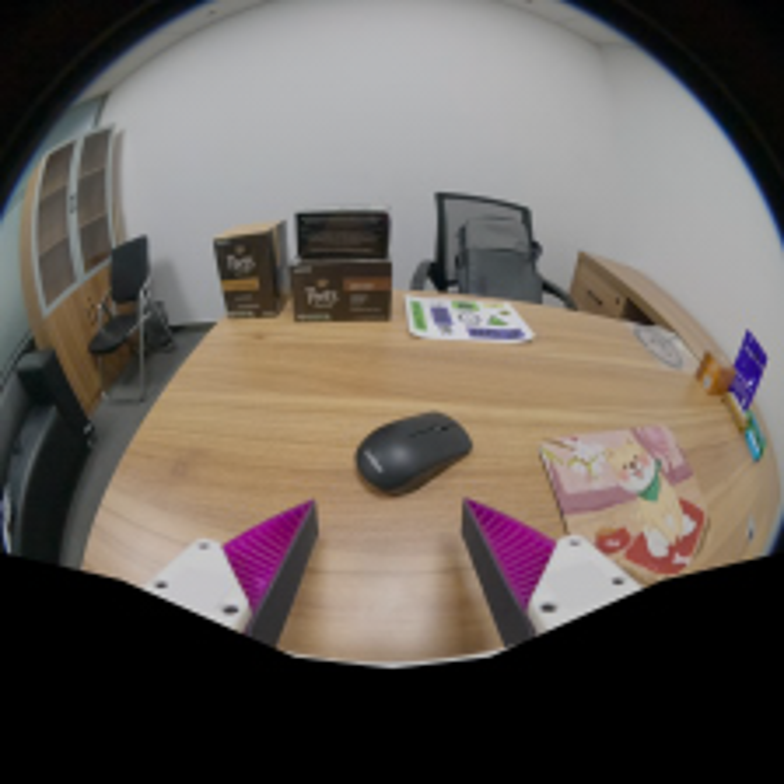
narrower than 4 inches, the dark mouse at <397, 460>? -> yes
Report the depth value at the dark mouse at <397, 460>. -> 0.239 metres
